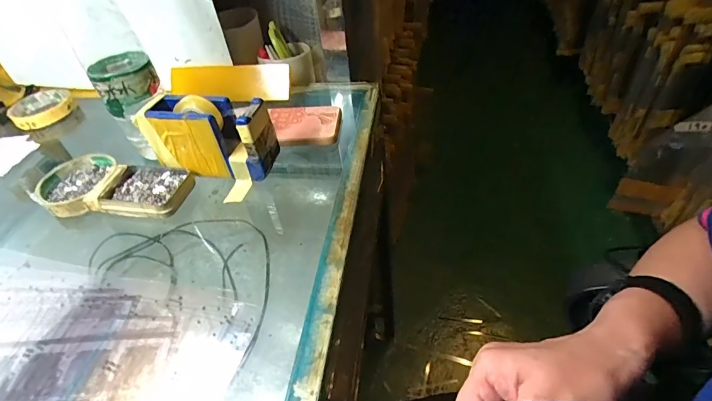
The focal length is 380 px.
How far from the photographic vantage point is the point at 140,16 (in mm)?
549

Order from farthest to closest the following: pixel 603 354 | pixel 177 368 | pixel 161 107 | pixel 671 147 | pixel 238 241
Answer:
pixel 671 147, pixel 238 241, pixel 161 107, pixel 177 368, pixel 603 354

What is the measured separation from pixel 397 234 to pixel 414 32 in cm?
84.2

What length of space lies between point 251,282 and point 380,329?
709 millimetres

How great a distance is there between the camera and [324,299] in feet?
1.042

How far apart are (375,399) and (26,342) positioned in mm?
849

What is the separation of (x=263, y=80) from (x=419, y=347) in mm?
852

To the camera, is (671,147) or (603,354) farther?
(671,147)

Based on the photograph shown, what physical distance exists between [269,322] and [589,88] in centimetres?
163.5

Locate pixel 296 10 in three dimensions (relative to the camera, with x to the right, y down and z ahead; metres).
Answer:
(-0.096, -0.305, 0.614)

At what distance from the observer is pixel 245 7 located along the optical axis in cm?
62.6

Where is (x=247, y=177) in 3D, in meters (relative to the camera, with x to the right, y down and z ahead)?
(-0.120, -0.026, 0.425)

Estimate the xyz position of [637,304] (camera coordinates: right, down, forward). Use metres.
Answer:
(0.190, 0.070, 0.259)

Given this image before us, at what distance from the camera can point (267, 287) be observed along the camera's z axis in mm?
533

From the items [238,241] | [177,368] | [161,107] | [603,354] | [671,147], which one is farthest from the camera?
[671,147]

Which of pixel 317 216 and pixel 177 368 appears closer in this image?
pixel 177 368

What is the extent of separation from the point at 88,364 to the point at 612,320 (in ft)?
1.234

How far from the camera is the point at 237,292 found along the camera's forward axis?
1.742 ft

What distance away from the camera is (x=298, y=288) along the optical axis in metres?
0.526

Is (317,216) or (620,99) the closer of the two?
(317,216)

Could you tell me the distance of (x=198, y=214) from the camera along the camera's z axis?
26.54 inches

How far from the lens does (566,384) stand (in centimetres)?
21.1

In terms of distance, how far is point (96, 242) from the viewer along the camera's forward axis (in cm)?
64.3
